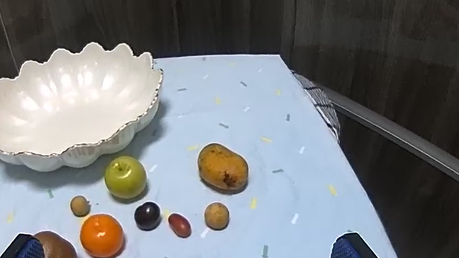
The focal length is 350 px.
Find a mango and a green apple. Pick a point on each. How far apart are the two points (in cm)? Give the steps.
Mango: pixel (223, 166), depth ≈ 38.1 cm
Green apple: pixel (126, 177), depth ≈ 38.0 cm
Gap in the image plane ≈ 10.8 cm
Depth gap = 38.1 - 38.0 = 0.1 cm
Distance = √(gap in the image plane² + depth gap²) = √(10.8² + 0.1²) = 10.8 cm
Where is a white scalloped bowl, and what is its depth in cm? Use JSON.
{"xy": [68, 107], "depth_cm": 55.3}
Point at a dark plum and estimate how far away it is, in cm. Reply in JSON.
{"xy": [147, 216], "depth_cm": 35.5}
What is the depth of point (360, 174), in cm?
63.8
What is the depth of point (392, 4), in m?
0.434
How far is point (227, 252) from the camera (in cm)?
33.2
